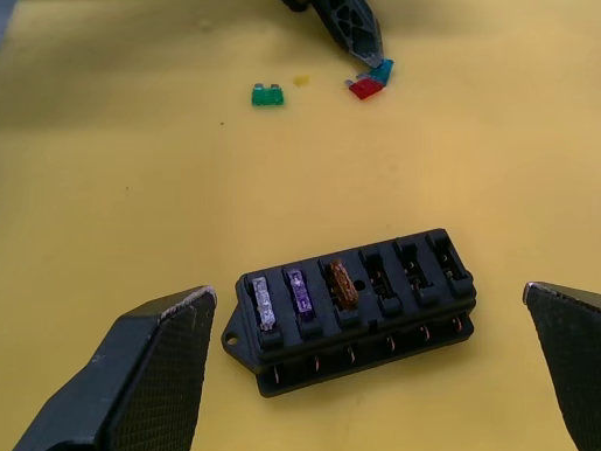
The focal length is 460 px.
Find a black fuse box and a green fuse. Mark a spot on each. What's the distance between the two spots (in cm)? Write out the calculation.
Black fuse box: pixel (354, 310), depth ≈ 16.7 cm
Green fuse: pixel (266, 95), depth ≈ 26.3 cm
Difference across the image ≈ 12.2 cm
Depth difference = 26.3 − 16.7 = 9.6 cm
Total distance = √(difference across the image² + depth difference²) = √(12.2² + 9.6²) = 15.5 cm
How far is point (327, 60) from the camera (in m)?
0.29
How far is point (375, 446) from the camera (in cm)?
17.7
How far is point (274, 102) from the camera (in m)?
0.27
